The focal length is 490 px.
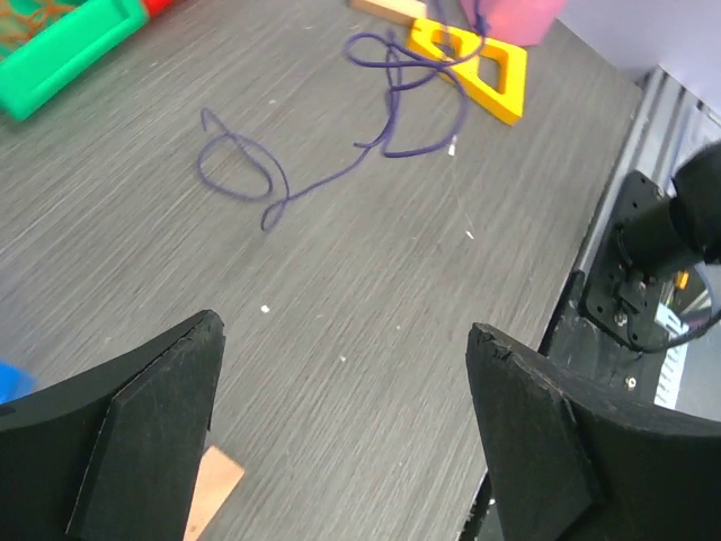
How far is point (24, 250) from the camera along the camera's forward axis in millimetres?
284

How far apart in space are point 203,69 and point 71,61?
99 mm

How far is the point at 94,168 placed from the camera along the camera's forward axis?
318mm

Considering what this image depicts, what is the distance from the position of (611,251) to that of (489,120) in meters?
0.169

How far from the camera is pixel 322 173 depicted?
38.2cm

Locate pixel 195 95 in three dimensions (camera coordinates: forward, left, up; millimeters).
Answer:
(366, 125, 133)

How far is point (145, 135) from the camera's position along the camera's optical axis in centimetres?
34.0

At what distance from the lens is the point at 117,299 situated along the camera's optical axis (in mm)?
293

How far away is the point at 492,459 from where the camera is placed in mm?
120

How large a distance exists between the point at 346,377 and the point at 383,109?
23.9 cm

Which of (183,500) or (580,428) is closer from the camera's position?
(580,428)

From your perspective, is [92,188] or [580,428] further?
[92,188]

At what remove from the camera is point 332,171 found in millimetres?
385

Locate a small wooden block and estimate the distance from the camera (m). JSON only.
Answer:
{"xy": [215, 486], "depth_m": 0.262}

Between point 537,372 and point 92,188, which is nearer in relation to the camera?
point 537,372

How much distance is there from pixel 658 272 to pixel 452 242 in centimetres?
19.7

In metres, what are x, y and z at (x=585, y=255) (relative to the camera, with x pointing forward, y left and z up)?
(0.452, -0.208, 0.014)

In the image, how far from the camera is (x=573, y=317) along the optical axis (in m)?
0.418
